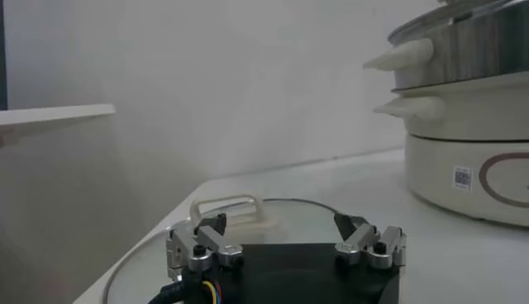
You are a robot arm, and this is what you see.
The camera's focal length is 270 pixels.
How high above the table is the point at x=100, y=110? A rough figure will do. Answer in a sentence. It's 208 mm up.
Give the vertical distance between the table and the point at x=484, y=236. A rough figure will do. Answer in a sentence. It's 0 mm up.
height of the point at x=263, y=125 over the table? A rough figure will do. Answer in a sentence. It's 116 mm up.
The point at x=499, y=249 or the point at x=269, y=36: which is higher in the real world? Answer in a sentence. It's the point at x=269, y=36.
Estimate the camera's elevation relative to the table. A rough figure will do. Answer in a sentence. It's 160 mm up.
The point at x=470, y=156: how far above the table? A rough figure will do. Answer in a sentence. It's 73 mm up.
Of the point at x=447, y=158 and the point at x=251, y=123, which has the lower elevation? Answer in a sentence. The point at x=447, y=158 is lower.
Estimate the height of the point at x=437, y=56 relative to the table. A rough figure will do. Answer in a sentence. It's 175 mm up.
